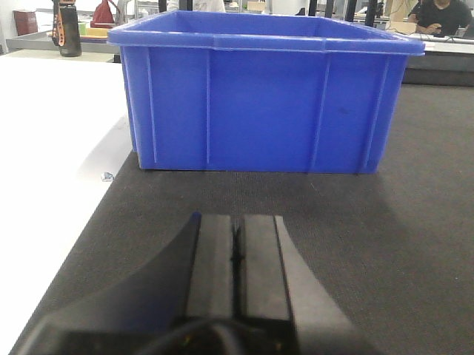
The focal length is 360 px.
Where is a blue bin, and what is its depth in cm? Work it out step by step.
Location: (232, 92)
Endpoints: (125, 89), (397, 94)
Size in the image = √((397 - 125)² + (94 - 89)²) = 272 px
Actual size ≈ 32.4 cm
Depth = focal length · actual size / size in the image = 360 · 32.4 / 272 = 42.9 cm
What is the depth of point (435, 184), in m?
0.47
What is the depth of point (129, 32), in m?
0.39
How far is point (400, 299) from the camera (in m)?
0.29
